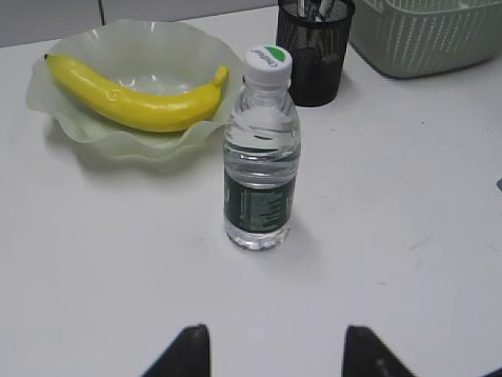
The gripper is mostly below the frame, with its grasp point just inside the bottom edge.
Relative move from jaws to the bottle @ [262, 138]?
Answer:
0 inches to the left; 0 inches up; 10 inches forward
